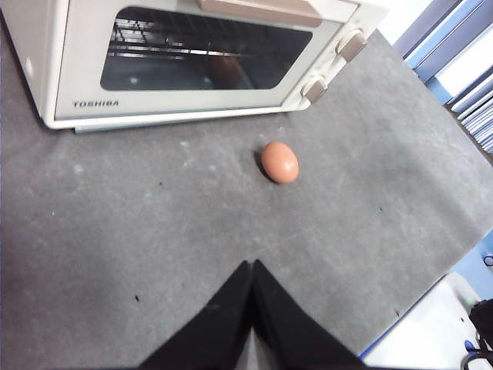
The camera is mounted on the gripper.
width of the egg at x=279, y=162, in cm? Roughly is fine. roughly 5 cm
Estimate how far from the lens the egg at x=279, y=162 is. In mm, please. roughly 451 mm
